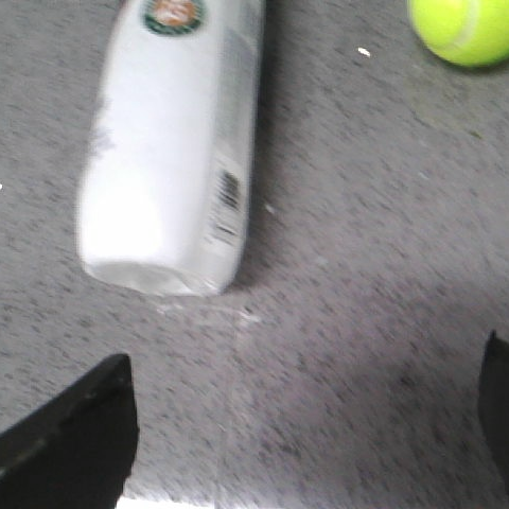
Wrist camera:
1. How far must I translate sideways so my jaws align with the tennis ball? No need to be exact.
8 centimetres right, roughly.
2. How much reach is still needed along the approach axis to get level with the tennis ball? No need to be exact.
18 centimetres ahead.
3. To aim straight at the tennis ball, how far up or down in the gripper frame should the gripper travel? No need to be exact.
Around 8 centimetres up, I think.
